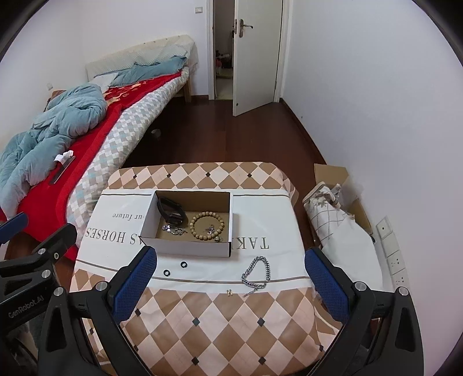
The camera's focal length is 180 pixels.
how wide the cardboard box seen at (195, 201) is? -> 198 mm
